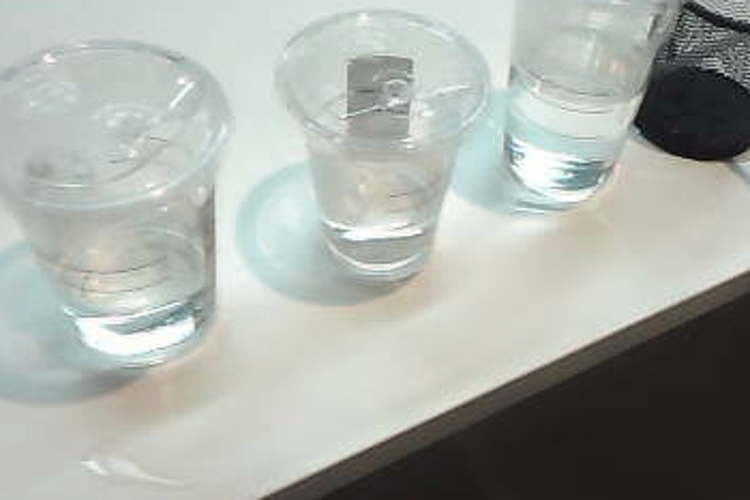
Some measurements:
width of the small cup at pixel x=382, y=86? 7.7 centimeters
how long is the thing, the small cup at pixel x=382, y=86 11.7 centimeters
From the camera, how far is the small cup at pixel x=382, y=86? 44.5 centimeters
